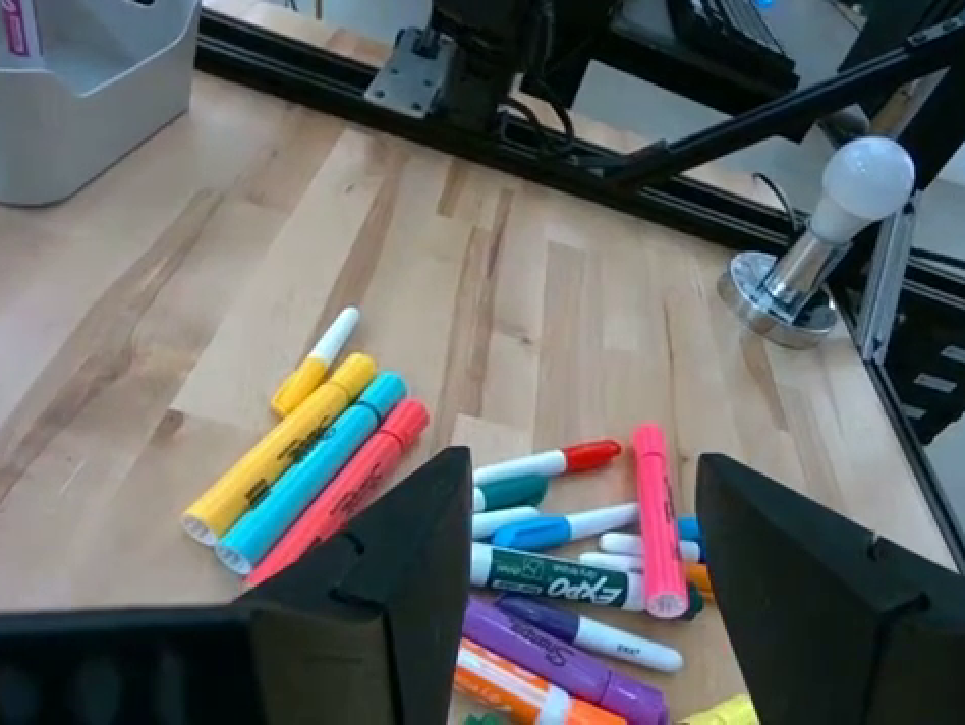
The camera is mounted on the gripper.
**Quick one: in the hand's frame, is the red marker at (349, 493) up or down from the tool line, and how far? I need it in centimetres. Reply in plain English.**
The up/down move of the end effector in its own frame that lines it up with the red marker at (349, 493) is 9.3 cm down.

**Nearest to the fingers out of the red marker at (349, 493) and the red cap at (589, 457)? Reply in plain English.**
It would be the red marker.

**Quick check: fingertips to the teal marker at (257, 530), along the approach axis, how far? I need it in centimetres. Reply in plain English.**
Around 12.1 cm forward.

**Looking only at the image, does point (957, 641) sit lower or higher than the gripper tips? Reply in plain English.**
In the image, point (957, 641) appears lower than the gripper tips.

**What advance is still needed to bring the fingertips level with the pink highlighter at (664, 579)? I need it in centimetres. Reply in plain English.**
14.0 cm from the fingertips.

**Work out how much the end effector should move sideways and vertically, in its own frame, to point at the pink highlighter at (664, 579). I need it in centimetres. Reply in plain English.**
The gripper should go 4.6 cm right and 13.0 cm down.

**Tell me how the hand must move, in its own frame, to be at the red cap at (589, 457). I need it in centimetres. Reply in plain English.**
The TCP reaches the red cap at (589, 457) after a tool-frame translation of 1.9 cm right, 11.0 cm down and 21.6 cm forward.

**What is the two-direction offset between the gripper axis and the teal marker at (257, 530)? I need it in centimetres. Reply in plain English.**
Roughly 11.8 cm left and 9.3 cm down.

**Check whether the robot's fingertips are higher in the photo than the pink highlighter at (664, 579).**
Yes.

